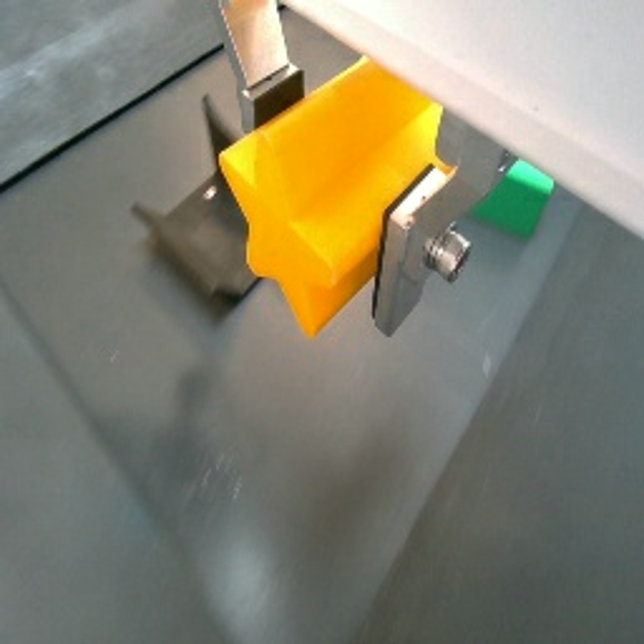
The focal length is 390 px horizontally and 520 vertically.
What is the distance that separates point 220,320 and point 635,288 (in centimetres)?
32.8

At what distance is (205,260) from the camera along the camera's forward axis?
0.37 m

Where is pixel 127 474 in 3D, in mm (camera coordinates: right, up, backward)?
(-141, -86, -294)

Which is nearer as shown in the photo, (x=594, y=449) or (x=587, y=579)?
(x=587, y=579)

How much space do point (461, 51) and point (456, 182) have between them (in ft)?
0.14

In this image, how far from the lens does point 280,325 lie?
354mm

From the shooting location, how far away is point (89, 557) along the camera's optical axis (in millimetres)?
229

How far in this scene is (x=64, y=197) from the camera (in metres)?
0.43

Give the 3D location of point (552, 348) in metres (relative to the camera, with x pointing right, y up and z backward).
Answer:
(0.182, -0.015, -0.298)

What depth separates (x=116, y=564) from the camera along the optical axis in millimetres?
234

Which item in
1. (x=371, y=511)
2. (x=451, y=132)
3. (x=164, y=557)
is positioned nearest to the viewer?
(x=451, y=132)

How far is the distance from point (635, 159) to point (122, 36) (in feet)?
1.95

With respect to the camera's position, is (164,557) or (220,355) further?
(220,355)

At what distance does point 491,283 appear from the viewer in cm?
37.3

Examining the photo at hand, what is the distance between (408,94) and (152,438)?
267 mm

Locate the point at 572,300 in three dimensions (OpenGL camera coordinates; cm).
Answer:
(21.2, 1.3, -32.1)

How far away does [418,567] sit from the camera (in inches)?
9.57

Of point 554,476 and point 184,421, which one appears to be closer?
point 554,476

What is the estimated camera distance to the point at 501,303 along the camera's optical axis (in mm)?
362

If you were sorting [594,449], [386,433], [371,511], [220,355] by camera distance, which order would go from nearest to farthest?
[594,449] → [371,511] → [386,433] → [220,355]

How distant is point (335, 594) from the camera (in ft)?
0.84

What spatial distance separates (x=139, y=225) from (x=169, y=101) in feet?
0.57

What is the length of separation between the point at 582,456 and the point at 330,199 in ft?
0.64
